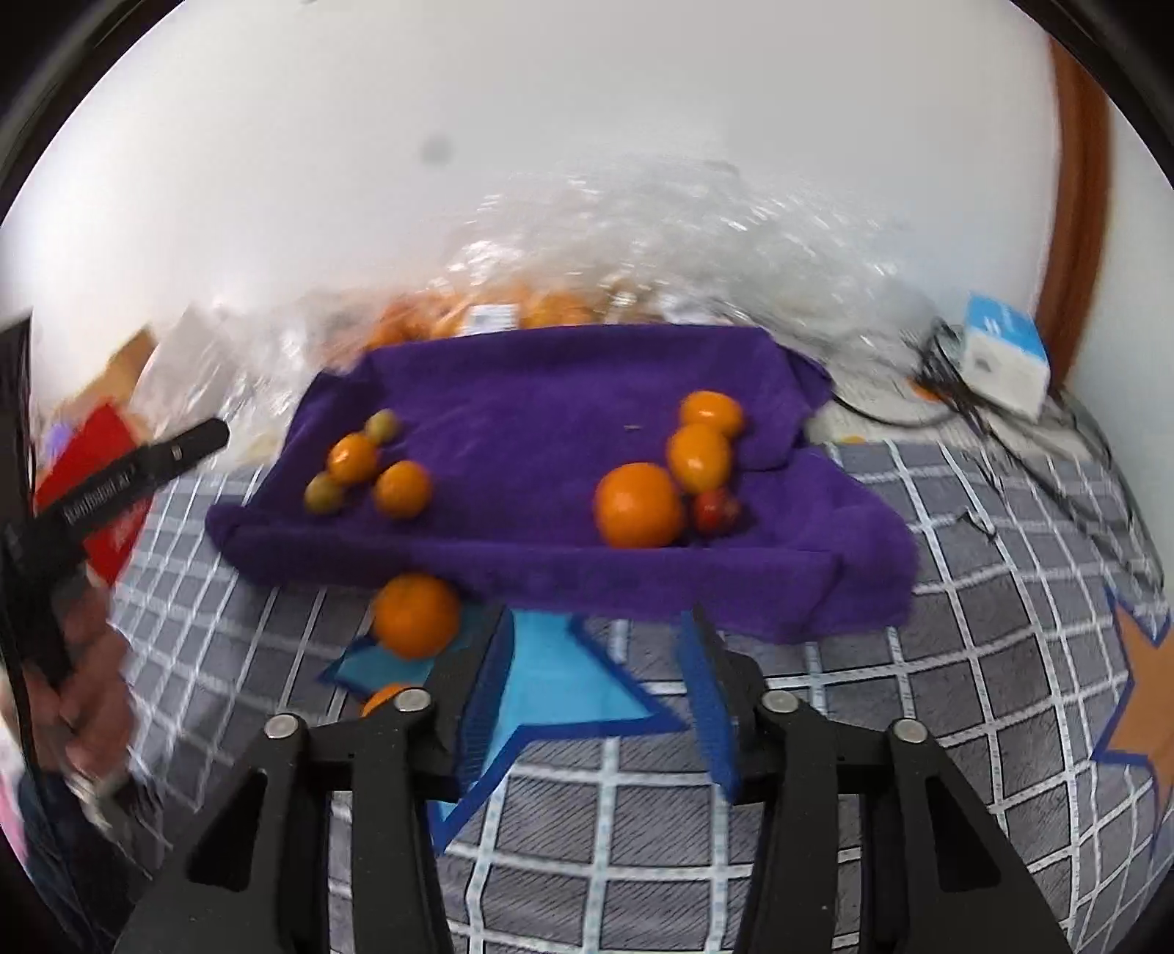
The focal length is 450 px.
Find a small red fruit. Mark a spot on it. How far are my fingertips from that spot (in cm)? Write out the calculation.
Where the fingertips would meet: at (599, 624), depth ≈ 12.9 cm
Small red fruit: at (715, 511), depth ≈ 20.6 cm
Forward = object depth − fingertip depth = 20.6 − 12.9 = 7.7 cm
Right of the fingertips ≈ 5.5 cm
Down from the fingertips ≈ -3.1 cm
Total distance = √(forward² + right² + down²) = √(7.7² + 5.5² + (-3.1)²) = 10.0 cm
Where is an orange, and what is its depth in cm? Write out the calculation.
Pixel: (637, 498)
Opposite edges: (594, 505), (682, 505)
Span in pixels = 682 − 594 = 88 px
Actual span ≈ 3.9 cm
Distance = focal length × actual span ÷ span in pixels = 450 × 3.9 ÷ 88 = 19.9 cm
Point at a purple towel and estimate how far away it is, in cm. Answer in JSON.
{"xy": [515, 425], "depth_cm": 29.5}
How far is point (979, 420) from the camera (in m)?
0.248
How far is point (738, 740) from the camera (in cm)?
6.8
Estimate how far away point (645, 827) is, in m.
0.132
